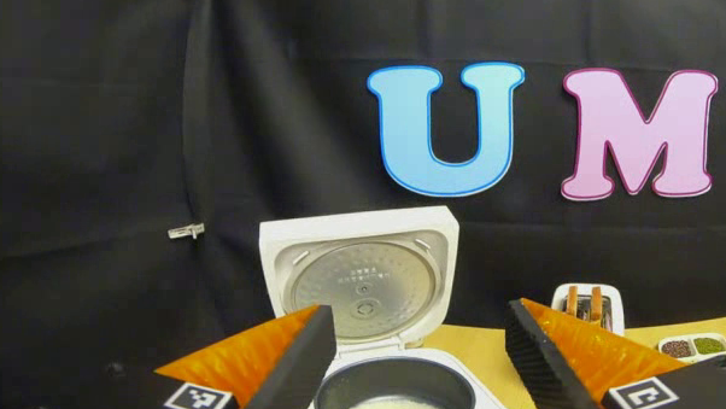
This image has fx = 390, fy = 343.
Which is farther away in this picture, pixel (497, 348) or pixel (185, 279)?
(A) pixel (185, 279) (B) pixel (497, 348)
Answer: A
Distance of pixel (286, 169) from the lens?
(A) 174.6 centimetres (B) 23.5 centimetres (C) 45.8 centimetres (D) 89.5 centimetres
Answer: D
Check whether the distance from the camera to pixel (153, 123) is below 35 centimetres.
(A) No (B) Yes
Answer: A
